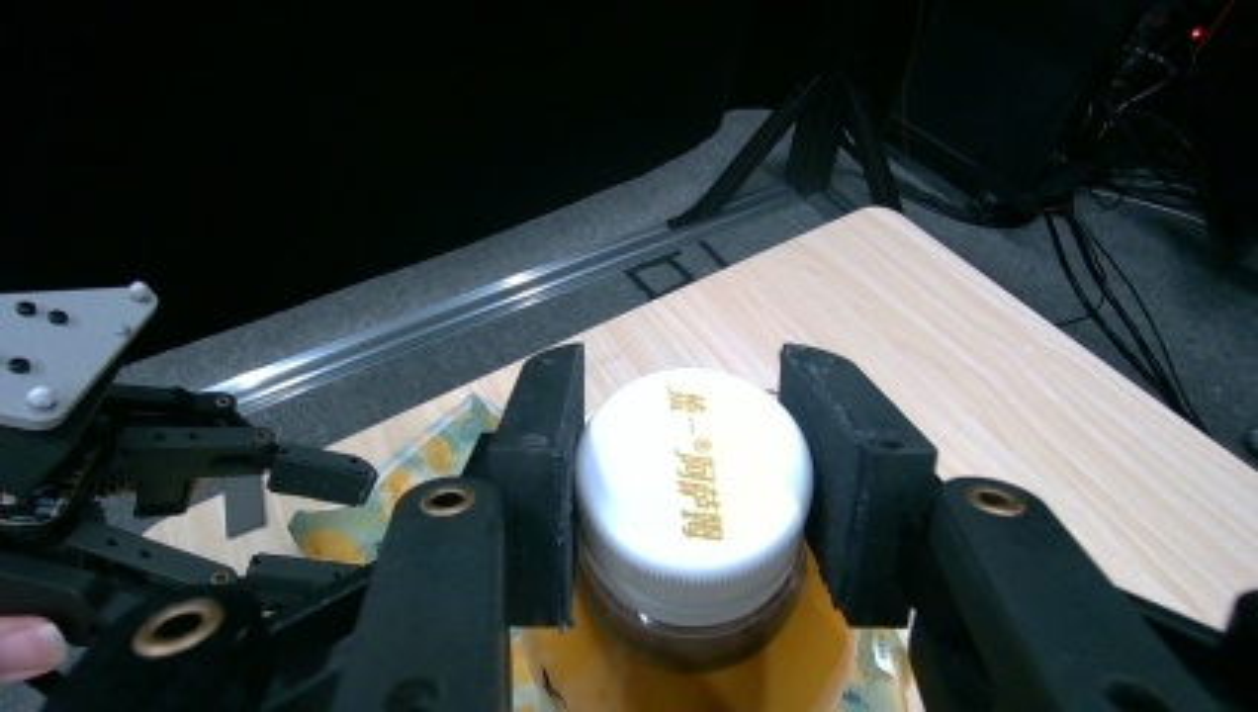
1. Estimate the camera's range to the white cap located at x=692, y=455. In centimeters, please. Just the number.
8.5
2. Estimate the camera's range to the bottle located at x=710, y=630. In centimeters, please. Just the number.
8.0
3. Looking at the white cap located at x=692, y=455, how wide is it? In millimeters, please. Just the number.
29
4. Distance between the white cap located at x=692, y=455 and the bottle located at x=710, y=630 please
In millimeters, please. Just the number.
22
